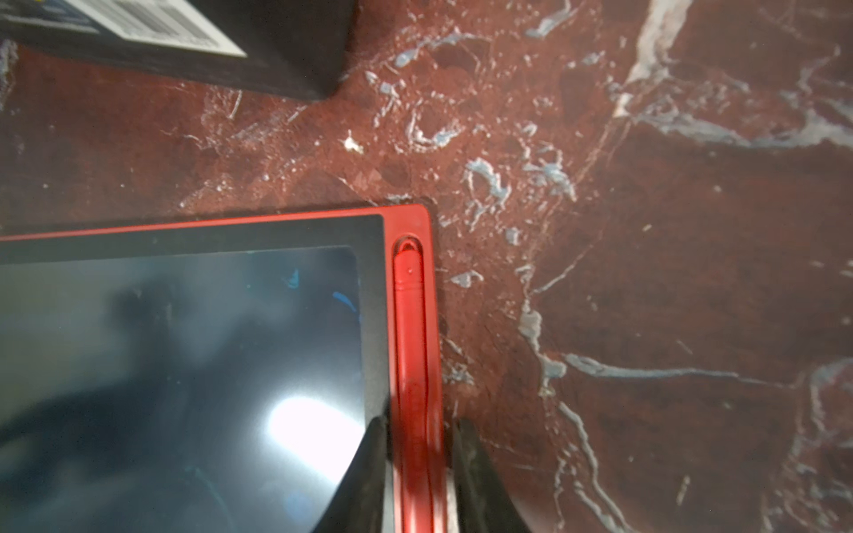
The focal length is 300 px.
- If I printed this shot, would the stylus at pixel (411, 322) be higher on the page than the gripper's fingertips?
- yes
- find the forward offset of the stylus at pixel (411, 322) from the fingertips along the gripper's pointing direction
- about 0.016 meters
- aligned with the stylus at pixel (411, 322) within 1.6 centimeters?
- no
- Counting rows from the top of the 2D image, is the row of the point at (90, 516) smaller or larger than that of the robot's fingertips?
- larger
